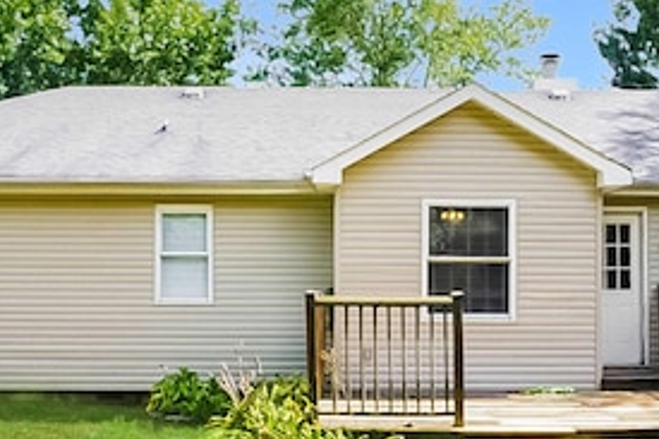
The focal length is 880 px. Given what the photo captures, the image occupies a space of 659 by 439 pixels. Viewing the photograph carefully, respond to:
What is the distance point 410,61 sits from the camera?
24.8 meters

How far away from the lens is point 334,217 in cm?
1004

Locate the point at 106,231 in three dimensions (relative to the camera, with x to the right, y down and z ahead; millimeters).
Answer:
(-2694, 146, 10873)

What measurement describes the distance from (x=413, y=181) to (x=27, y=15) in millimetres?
19200

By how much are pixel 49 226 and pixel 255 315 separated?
8.94 feet

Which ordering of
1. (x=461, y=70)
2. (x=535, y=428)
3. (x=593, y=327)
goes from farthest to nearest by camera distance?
(x=461, y=70) → (x=593, y=327) → (x=535, y=428)

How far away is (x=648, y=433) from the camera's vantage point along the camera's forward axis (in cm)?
712

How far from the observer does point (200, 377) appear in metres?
10.7

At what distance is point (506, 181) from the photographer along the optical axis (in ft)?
31.7

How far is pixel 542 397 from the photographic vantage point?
29.9ft

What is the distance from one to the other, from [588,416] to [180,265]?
5276 mm

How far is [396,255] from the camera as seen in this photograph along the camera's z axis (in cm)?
971

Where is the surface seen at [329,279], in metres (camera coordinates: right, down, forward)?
(0.01, 0.73, 10.71)

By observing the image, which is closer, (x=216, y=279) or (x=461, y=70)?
(x=216, y=279)

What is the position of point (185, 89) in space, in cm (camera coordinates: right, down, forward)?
(-231, -210, 1444)

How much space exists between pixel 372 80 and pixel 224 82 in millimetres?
4332

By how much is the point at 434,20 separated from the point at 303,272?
15.6 meters

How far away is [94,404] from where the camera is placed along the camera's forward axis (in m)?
10.6

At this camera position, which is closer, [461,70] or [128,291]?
[128,291]

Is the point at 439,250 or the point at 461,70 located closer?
the point at 439,250

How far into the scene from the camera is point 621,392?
9.50m

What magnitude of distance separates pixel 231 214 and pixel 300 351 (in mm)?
1870

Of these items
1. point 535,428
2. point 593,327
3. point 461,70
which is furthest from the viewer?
point 461,70
